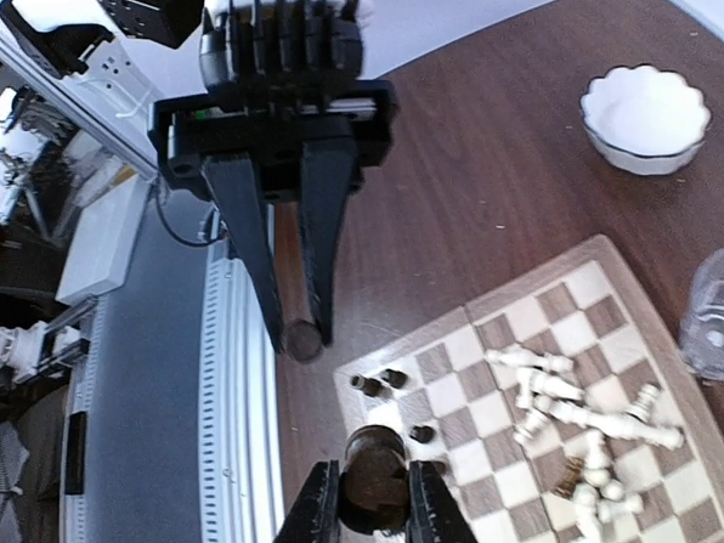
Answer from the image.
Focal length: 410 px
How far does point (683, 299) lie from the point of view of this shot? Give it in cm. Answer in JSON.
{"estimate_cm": 28.0}
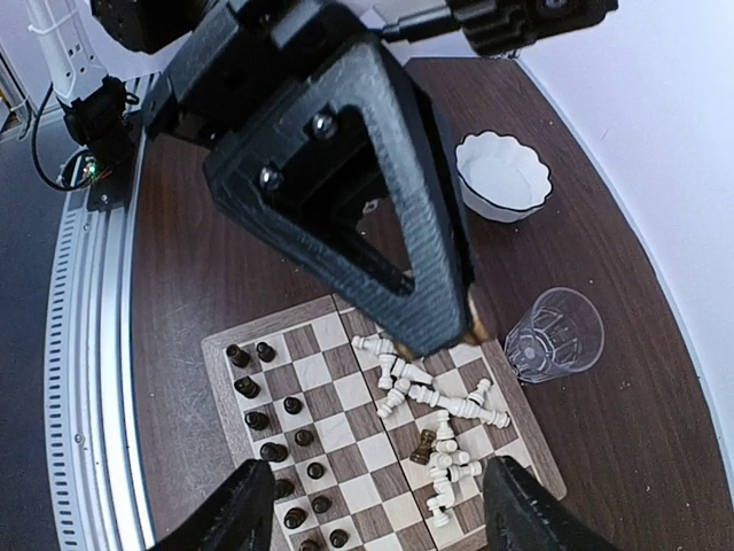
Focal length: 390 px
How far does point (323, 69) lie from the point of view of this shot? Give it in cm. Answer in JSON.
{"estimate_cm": 8.9}
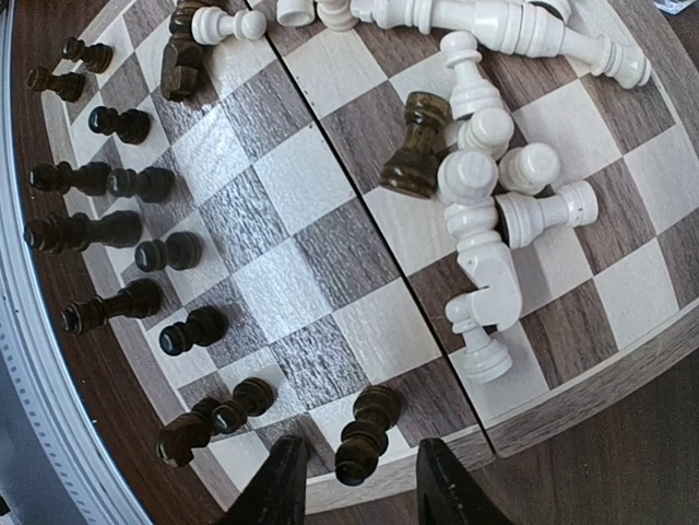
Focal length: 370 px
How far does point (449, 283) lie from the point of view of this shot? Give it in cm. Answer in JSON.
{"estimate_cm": 11.9}
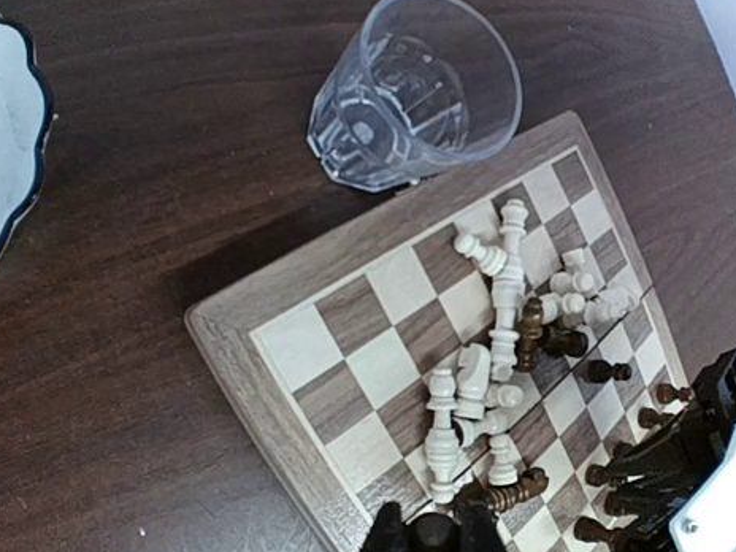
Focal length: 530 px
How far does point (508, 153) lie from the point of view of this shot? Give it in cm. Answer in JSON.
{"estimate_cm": 31.1}
